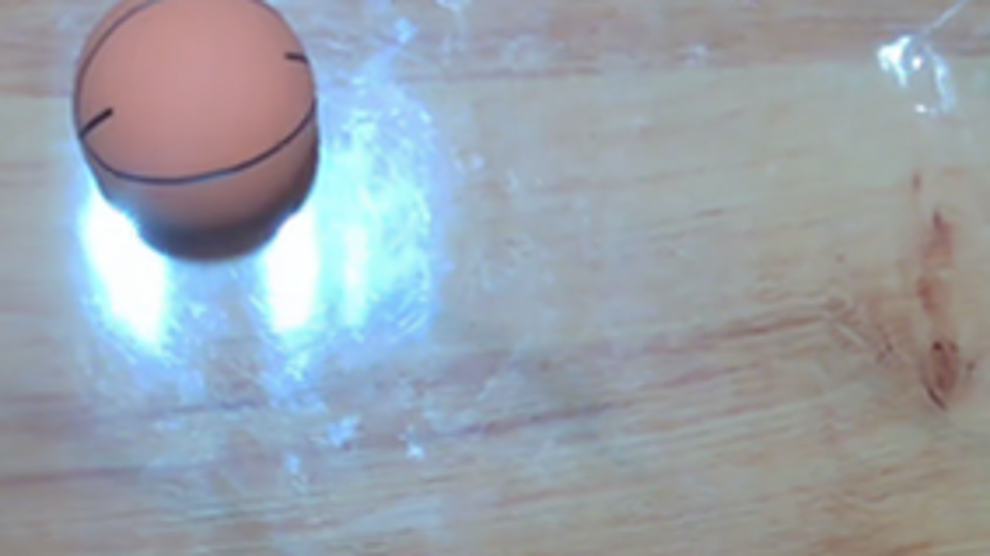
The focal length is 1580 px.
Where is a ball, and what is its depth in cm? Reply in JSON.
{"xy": [197, 92], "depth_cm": 36.7}
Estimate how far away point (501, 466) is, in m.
0.425
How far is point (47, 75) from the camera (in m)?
0.423
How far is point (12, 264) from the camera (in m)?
0.424
